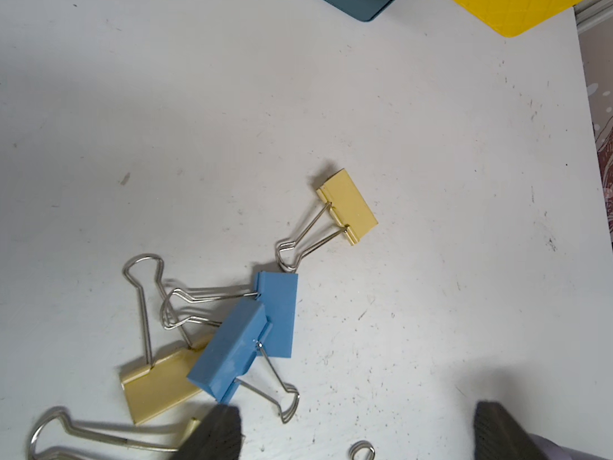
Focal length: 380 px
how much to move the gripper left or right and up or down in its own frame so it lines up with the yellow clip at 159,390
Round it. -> Left: 11 centimetres, then down: 9 centimetres.
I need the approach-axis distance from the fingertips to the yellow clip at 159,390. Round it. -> 8 centimetres.
